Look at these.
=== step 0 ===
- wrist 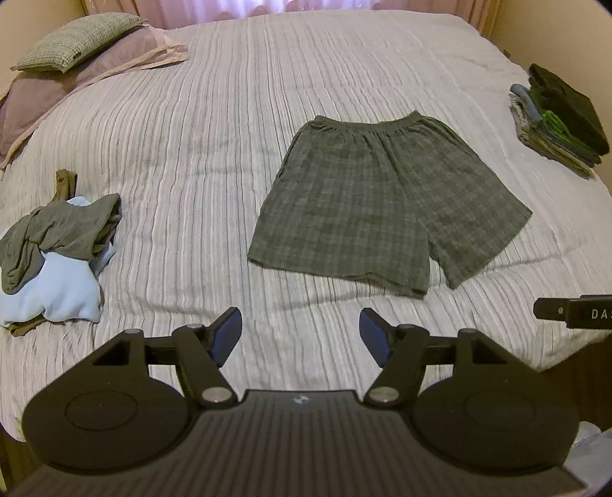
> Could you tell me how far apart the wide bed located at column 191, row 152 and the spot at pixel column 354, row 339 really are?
0.466 m
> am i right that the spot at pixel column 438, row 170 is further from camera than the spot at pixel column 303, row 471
yes
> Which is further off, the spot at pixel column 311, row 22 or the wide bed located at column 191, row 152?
the spot at pixel column 311, row 22
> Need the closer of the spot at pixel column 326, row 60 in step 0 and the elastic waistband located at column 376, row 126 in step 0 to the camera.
the elastic waistband located at column 376, row 126 in step 0
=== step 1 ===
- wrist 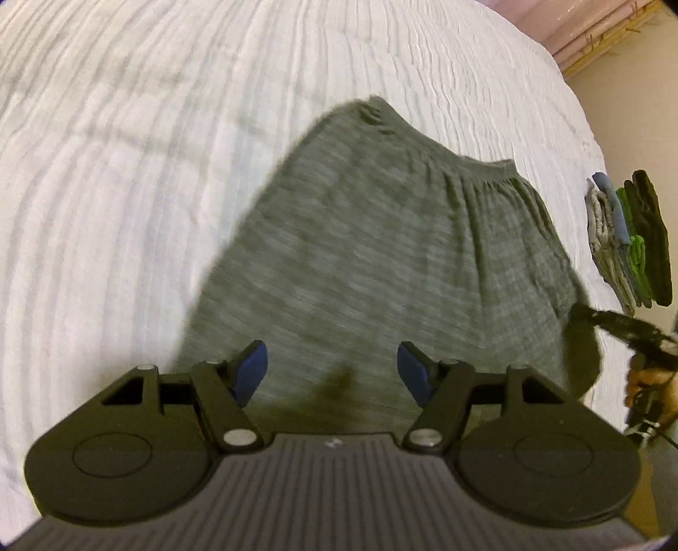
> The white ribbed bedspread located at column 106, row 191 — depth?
0.170 m
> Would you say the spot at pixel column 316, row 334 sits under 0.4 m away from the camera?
yes
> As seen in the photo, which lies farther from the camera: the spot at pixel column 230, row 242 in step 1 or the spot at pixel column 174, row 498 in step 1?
the spot at pixel column 230, row 242 in step 1
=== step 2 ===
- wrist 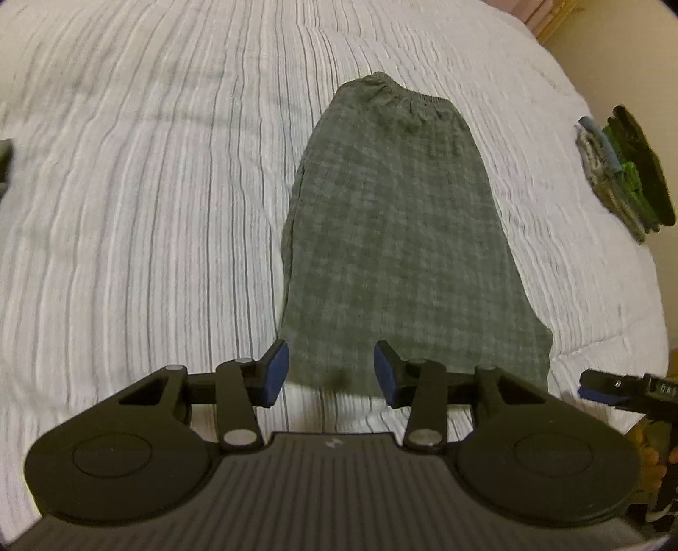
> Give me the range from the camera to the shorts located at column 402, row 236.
0.268 m
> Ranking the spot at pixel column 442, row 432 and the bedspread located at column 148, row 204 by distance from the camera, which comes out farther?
the bedspread located at column 148, row 204
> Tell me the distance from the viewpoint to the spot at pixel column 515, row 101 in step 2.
0.513 m
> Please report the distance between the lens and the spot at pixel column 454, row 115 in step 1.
0.372 m
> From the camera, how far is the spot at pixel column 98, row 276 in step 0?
0.424 m
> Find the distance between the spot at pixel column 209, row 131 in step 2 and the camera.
0.260 m
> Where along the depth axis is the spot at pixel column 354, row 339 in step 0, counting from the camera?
0.344 m
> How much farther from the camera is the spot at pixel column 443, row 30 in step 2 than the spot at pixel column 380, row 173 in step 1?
0.277 m
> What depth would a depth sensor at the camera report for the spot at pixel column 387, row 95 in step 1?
0.319 m
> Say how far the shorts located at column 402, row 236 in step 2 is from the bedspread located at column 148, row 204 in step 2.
0.212 m
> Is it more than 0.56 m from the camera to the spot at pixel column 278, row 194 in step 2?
no
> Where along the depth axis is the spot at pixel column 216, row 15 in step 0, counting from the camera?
1.268 m
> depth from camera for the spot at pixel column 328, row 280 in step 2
0.231 m
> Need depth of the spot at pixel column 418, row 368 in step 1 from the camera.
0.107 m
